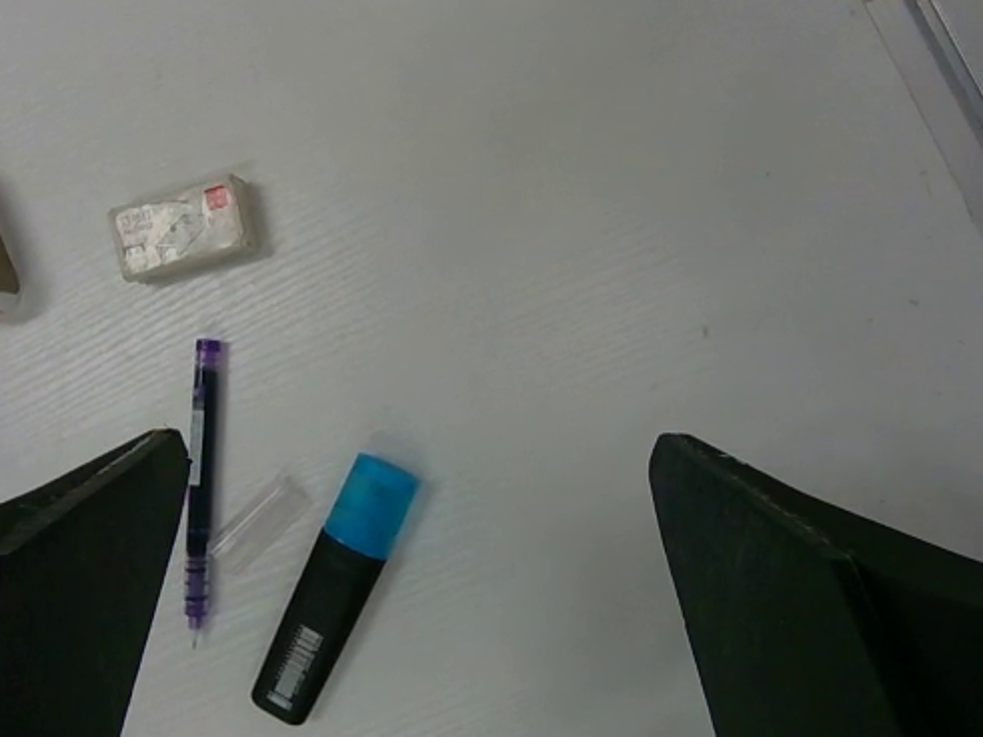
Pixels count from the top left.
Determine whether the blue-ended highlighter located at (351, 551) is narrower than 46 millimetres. Yes
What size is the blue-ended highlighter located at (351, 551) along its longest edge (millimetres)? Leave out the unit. 105
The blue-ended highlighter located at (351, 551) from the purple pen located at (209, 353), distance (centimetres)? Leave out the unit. 9.7
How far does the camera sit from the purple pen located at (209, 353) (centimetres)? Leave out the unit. 31.6
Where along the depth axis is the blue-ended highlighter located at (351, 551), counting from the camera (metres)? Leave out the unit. 0.290
